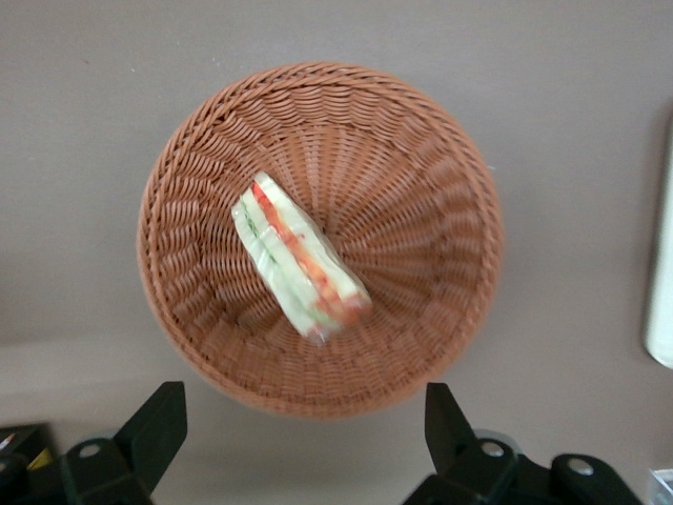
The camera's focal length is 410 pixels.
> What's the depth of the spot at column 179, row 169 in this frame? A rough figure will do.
31 cm
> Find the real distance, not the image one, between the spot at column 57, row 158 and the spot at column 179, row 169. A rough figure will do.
13 cm
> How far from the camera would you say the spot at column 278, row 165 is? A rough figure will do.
35 cm
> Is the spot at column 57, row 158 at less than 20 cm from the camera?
nope
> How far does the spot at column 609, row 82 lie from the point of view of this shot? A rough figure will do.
35 cm
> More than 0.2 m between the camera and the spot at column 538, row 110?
yep
